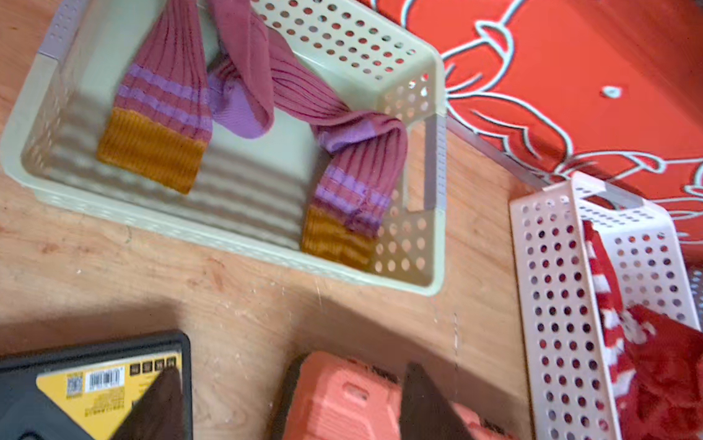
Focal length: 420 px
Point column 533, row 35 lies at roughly 413 millimeters from the camera.
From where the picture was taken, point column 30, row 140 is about 189 millimeters away.
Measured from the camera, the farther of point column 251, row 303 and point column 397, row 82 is point column 397, row 82.
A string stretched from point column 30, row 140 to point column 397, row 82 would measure 320 millimeters.
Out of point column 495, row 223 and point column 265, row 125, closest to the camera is point column 265, row 125.
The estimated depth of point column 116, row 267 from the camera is 271 millimeters.
